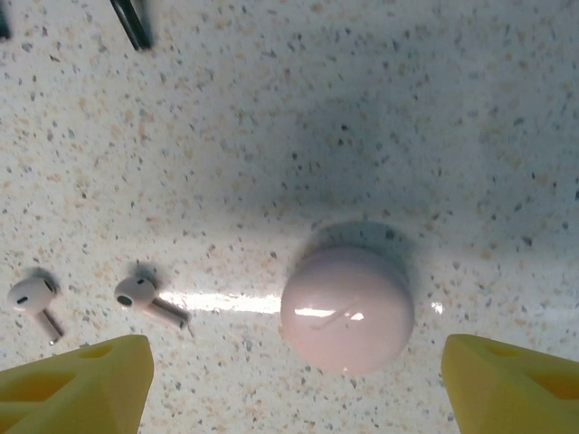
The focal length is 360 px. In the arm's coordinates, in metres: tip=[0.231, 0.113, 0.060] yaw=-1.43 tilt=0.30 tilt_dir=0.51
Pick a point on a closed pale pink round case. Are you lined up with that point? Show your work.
Closed pale pink round case: pixel (348, 310)
Going straight down, the gripper lands at: (307, 295)
Gap right in the image ≈ 0.015 m
Gap up in the image ≈ -0.004 m
Image right, in the arm's axes = (cos(yaw), sin(yaw)) = (cos(-1.43), sin(-1.43)) = (0.140, -0.990)
Image up, in the arm's axes = (-sin(yaw), cos(yaw)) = (0.990, 0.140)
Move = gap right * image right + gap up * image up = 0.015 * (0.140, -0.990) + (-0.004) * (0.990, 0.140) = (-0.002, -0.015) m
Goal = tip + move = (0.231, 0.113) + (-0.002, -0.015) = (0.229, 0.098) m
Length of the move = sqrt((-0.002)^2 + (-0.015)^2) = 0.015 m
Lined up (within 0.02 m)? 0.015 < 0.02, so yes
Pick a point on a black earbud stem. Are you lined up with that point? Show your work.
Black earbud stem: pixel (134, 23)
Going straight down, the gripper lands at: (307, 295)
Gap right in the image ≈ -0.061 m
Gap up in the image ≈ 0.099 m
Image right, in the arm's axes = (cos(yaw), sin(yaw)) = (cos(-1.43), sin(-1.43)) = (0.140, -0.990)
Image up, in the arm's axes = (-sin(yaw), cos(yaw)) = (0.990, 0.140)
Move = gap right * image right + gap up * image up = -0.061 * (0.140, -0.990) + 0.099 * (0.990, 0.140) = (0.089, 0.074) m
Goal = tip + move = (0.231, 0.113) + (0.089, 0.074) = (0.320, 0.187) m
Length of the move = sqrt(0.089^2 + 0.074^2) = 0.116 m
Lined up (within 0.02 m)? 0.116 >= 0.02, so no
